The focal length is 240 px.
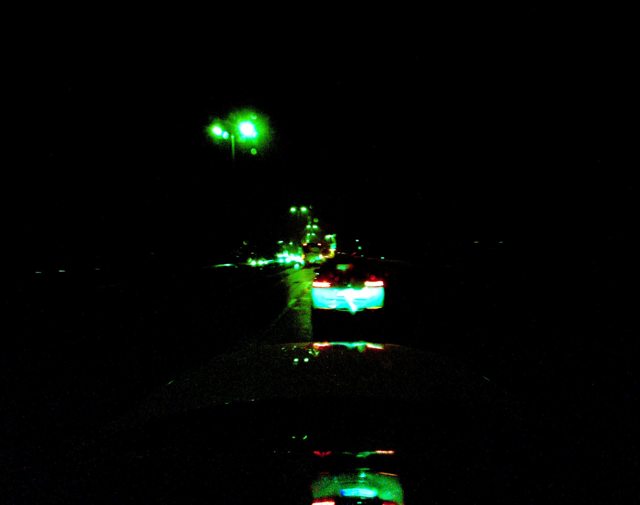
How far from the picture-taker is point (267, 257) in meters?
69.2

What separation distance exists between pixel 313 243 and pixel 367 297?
26.6 m

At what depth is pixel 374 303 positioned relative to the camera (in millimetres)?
5111

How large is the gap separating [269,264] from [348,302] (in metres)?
18.9

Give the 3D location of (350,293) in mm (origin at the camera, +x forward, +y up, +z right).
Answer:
(5112, -887, 553)

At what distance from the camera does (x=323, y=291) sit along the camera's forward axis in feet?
17.0

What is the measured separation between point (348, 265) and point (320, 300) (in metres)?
0.97

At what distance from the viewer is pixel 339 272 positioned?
5.19 meters

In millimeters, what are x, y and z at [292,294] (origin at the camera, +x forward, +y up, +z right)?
(9175, -1654, -1212)

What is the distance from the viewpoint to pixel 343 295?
16.7 ft

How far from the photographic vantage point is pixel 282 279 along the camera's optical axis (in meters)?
14.8

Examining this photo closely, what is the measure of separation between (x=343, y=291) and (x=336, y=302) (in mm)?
285

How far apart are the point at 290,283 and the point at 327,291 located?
7651 millimetres

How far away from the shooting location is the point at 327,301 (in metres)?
5.13

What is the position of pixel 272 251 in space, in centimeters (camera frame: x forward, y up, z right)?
(6932, -1, -1495)

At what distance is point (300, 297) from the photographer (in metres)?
8.57

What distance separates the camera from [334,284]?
518cm
